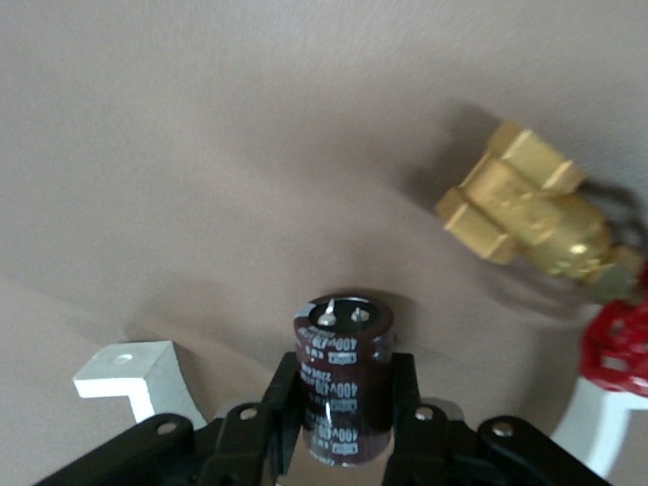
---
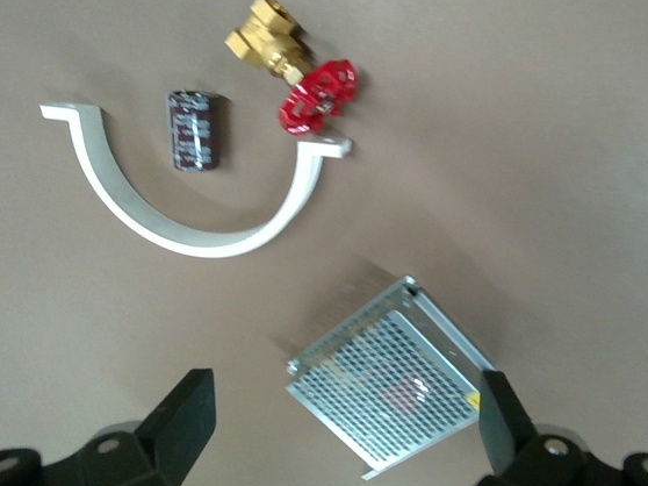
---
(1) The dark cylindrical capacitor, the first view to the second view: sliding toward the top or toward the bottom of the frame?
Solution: Toward the top
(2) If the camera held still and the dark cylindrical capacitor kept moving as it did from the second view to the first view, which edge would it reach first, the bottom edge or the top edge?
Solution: The bottom edge
